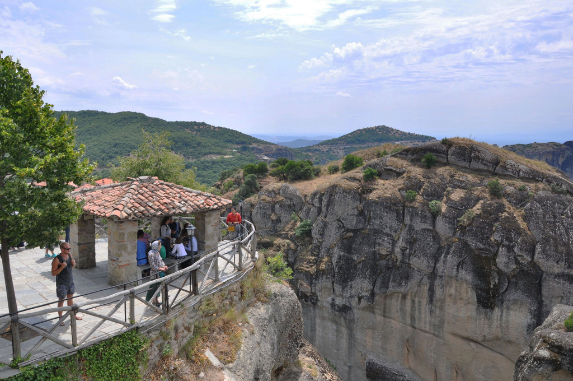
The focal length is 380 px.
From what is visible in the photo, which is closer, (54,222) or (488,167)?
(54,222)

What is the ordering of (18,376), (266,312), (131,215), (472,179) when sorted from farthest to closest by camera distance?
(472,179), (266,312), (131,215), (18,376)

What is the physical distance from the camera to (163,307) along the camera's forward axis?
30.4 ft

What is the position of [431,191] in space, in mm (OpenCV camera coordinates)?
(11077, 64, 29000)

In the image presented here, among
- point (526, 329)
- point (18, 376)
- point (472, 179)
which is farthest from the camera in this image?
point (472, 179)

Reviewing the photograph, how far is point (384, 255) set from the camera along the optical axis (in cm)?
2809

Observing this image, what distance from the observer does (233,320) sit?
11.5 m

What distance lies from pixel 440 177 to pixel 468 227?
17.1 ft

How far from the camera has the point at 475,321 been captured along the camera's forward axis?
24719 mm

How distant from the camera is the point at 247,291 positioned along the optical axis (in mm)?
12672

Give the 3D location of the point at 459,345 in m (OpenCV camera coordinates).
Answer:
(11.49, 10.26, 25.12)

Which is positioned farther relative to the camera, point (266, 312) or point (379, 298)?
point (379, 298)

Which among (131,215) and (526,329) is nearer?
(131,215)

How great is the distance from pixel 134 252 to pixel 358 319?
21324mm

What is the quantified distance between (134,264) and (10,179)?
4220mm

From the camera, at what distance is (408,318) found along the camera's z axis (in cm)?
2677

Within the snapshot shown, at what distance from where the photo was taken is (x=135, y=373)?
830 centimetres

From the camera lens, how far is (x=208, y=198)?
41.6 ft

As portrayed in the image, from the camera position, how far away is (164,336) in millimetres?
9242

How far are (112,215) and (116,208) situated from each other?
45 cm

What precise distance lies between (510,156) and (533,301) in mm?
11821

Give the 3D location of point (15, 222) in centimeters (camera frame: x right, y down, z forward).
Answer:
(-523, 61, 730)

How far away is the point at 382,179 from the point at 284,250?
1022 centimetres
